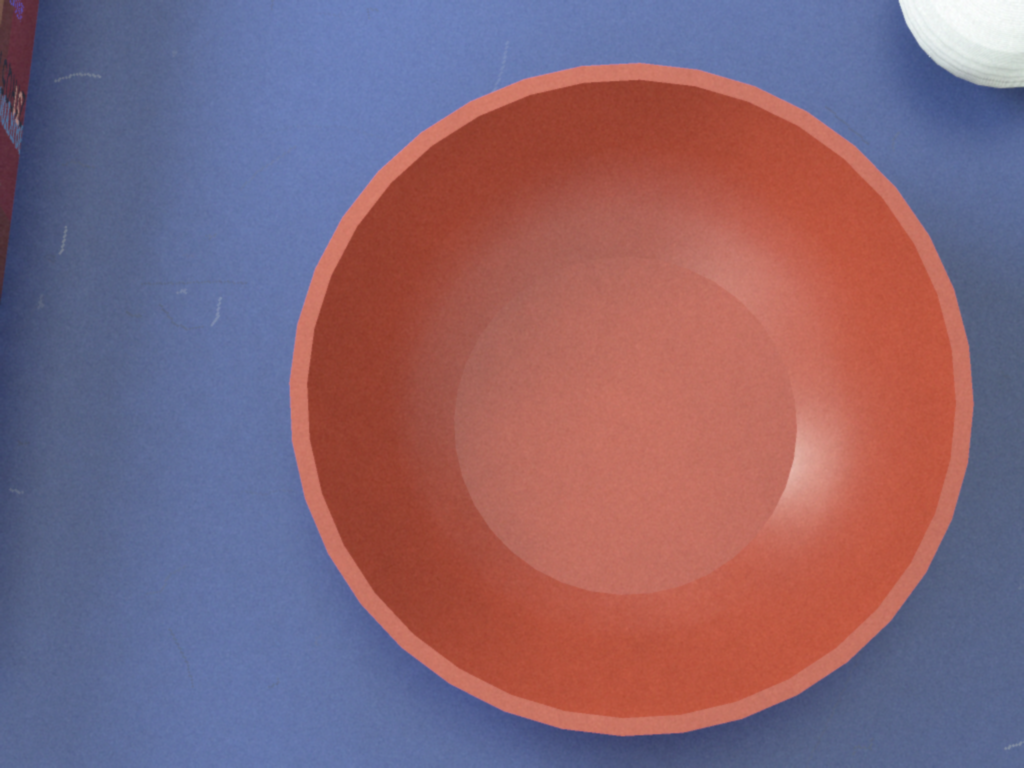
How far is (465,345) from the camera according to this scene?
0.622 m

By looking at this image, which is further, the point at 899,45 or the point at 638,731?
the point at 899,45

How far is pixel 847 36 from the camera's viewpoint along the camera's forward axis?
638 mm

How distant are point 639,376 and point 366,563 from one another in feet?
0.219

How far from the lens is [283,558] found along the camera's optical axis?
24.40 inches

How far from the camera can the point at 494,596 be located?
608mm

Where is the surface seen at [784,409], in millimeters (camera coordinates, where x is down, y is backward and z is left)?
(5, -621, -49)

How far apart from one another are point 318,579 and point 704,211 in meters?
0.097

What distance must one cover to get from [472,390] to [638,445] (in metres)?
0.032

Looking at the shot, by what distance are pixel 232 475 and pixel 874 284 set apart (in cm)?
12.1

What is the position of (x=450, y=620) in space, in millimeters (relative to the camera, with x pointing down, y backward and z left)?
(41, -597, 11)

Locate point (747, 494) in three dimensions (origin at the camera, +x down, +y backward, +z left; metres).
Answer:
(0.020, -0.618, -0.043)

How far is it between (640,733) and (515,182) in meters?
0.104

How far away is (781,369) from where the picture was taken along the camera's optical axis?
0.622 m

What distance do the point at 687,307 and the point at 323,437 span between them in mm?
75

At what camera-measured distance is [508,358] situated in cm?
62.2

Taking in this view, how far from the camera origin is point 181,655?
0.617 m

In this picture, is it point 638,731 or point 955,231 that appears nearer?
point 638,731

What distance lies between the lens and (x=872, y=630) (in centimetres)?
58.2

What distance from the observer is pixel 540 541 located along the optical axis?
0.616 m
